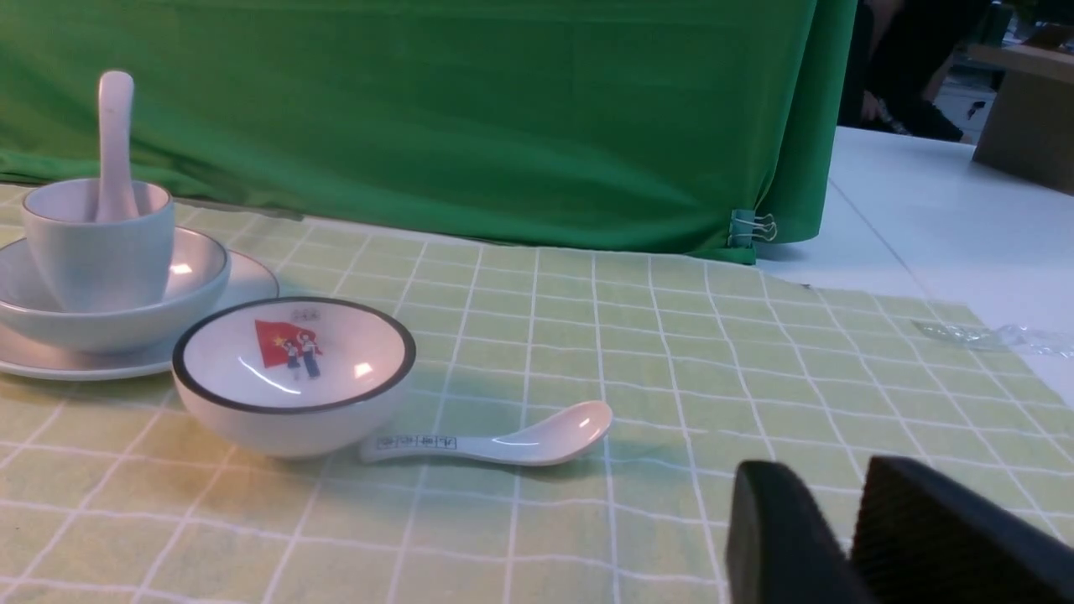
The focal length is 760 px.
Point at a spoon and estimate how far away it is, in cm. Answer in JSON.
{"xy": [557, 439], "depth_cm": 39.3}
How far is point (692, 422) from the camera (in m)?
0.438
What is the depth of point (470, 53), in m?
0.623
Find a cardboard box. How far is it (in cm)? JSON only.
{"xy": [1027, 137], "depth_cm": 100.9}
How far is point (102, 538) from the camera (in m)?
0.318
